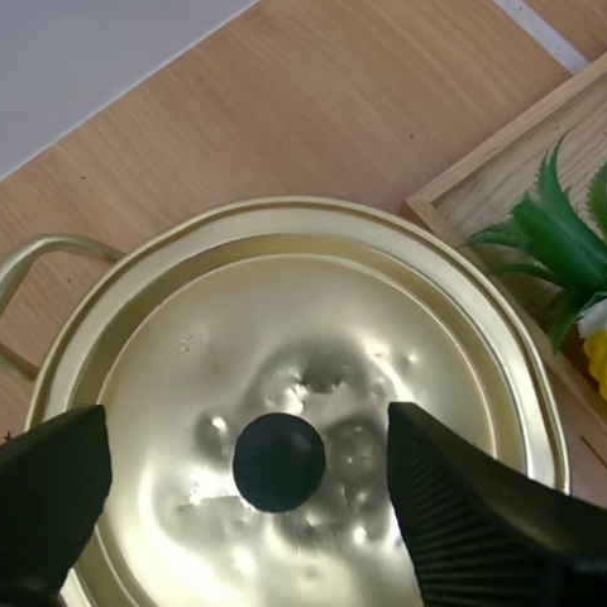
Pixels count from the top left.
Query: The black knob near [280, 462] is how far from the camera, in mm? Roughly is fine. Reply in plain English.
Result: 129 millimeters or so.
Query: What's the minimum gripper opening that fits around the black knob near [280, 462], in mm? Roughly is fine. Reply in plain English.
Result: It's about 26 millimeters across.
